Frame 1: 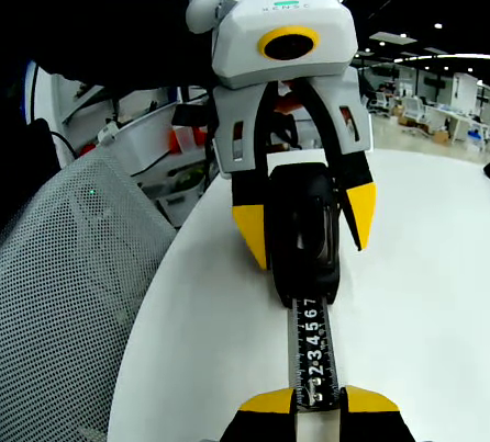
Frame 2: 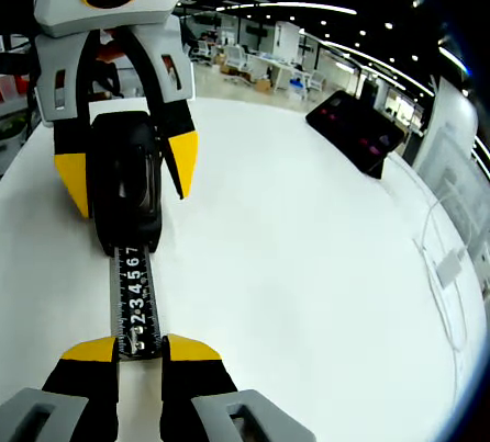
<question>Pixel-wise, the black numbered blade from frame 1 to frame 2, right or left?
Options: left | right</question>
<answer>left</answer>
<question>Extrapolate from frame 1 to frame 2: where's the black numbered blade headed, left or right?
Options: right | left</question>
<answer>left</answer>
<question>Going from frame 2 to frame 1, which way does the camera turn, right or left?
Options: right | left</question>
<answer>left</answer>
